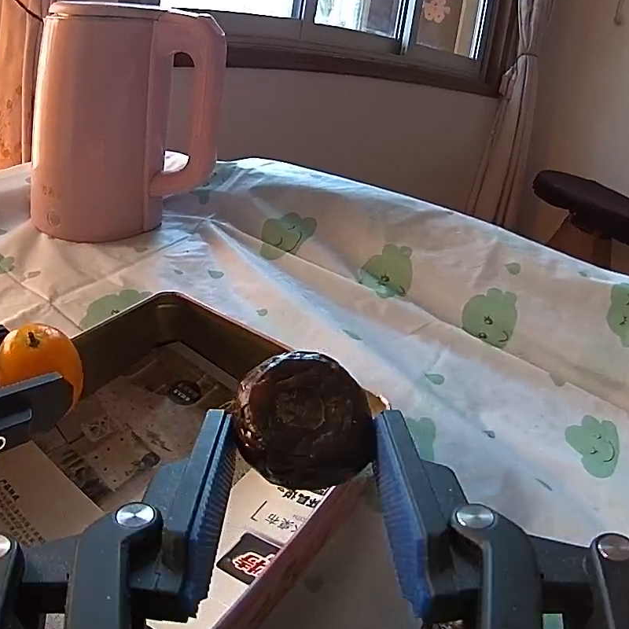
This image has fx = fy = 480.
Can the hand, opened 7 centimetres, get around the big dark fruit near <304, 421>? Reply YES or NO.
YES
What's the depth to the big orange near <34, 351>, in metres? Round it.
0.15
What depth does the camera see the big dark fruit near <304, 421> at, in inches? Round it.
4
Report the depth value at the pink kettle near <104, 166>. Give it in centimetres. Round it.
39
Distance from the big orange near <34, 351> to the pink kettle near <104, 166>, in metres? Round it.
0.28
